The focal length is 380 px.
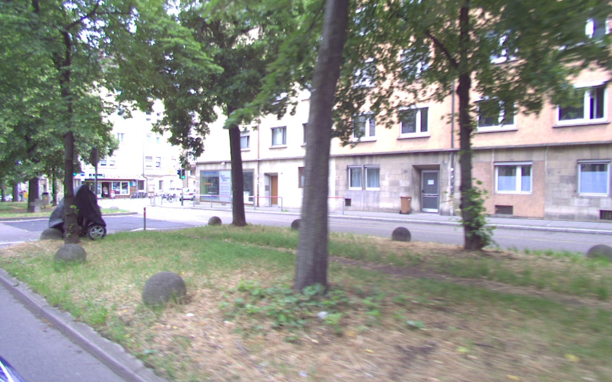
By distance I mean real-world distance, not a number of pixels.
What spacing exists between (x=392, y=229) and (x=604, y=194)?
825 cm

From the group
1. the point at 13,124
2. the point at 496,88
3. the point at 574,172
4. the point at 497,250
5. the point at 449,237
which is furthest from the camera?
the point at 13,124

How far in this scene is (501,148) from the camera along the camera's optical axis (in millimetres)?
16524

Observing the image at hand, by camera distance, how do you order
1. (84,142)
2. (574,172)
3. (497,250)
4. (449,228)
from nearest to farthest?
(497,250)
(449,228)
(574,172)
(84,142)

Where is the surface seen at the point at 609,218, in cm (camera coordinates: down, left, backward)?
(98, -1139, -1429)

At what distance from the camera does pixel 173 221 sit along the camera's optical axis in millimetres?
17677

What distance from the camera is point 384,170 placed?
2048 centimetres

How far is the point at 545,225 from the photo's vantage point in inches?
534

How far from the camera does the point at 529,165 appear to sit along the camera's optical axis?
15975 mm

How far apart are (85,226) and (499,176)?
1597 cm

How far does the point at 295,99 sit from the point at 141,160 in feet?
180

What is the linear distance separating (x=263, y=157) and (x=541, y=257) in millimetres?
21923

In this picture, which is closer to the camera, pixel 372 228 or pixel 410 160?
pixel 372 228

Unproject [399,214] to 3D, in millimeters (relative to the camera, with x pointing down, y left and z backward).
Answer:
(1152, -4732, -19175)

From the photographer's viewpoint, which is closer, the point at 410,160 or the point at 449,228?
the point at 449,228

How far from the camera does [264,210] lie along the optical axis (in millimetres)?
24657

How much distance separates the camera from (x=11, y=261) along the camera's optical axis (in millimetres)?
7171

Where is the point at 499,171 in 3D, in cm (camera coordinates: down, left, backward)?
(-86, -860, -1687)

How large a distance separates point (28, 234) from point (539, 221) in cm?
1855

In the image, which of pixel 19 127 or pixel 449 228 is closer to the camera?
pixel 449 228

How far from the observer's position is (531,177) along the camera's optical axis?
52.0 feet

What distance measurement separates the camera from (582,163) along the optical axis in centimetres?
1477

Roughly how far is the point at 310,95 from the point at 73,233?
7261 mm
